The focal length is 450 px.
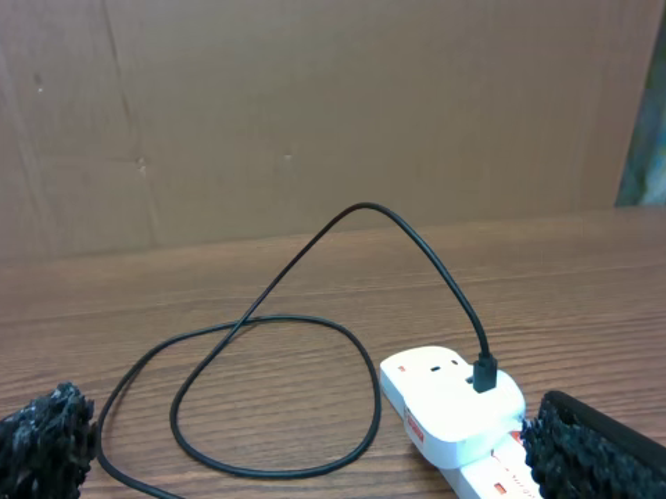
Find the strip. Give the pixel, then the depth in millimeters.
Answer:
(455,408), 266 millimeters

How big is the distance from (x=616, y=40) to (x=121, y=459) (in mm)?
718

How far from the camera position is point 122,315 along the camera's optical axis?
47.4cm

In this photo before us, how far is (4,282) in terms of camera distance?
1.819 feet

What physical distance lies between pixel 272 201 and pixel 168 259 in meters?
0.160

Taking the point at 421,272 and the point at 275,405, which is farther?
the point at 421,272

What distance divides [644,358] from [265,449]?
320 millimetres

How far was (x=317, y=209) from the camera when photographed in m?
0.634

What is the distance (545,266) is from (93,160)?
0.579 meters

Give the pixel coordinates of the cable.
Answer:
(282, 318)

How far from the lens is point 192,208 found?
0.614m

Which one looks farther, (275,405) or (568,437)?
(275,405)

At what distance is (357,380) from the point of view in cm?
37.1

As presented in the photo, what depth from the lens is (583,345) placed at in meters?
0.400

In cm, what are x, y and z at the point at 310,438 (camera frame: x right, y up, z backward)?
(-1.6, -13.4, -31.8)

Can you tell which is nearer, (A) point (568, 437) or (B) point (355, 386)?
(A) point (568, 437)

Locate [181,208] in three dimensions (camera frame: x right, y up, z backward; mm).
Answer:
(-209, 56, -612)

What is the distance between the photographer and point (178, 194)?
60.5cm

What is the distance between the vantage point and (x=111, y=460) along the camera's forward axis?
1.005 feet
